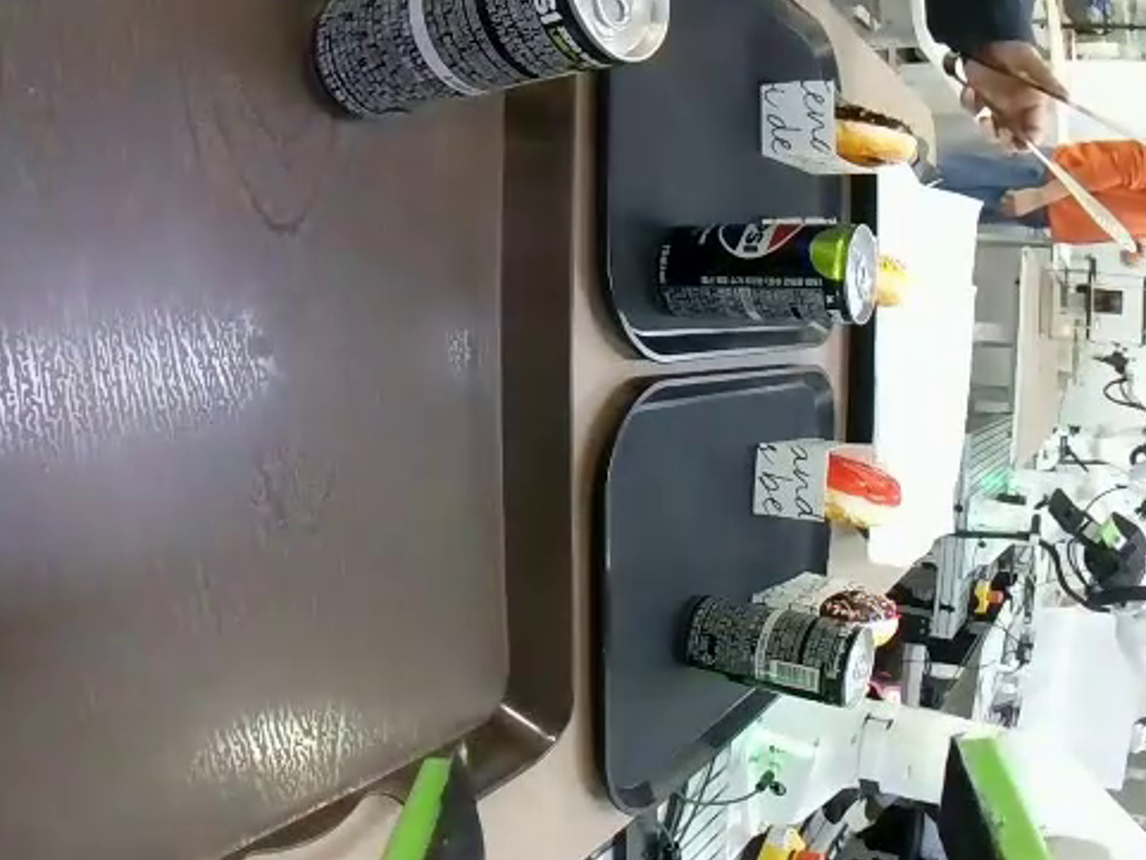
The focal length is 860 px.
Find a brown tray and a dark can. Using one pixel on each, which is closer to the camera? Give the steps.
Brown tray: at (229, 456), depth ≈ 25.6 cm
Dark can: at (775, 268), depth ≈ 42.4 cm
Comparison: 25.6 < 42.4
Answer: brown tray
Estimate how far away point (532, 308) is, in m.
0.36
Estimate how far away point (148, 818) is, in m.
0.23
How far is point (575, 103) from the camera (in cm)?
35.2
